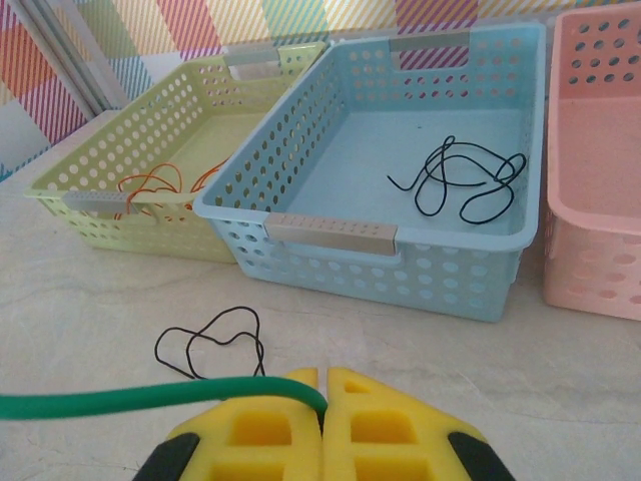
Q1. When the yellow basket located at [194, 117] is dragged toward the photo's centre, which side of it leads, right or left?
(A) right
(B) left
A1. (A) right

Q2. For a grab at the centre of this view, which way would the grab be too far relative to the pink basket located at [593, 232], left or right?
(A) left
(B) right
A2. (A) left

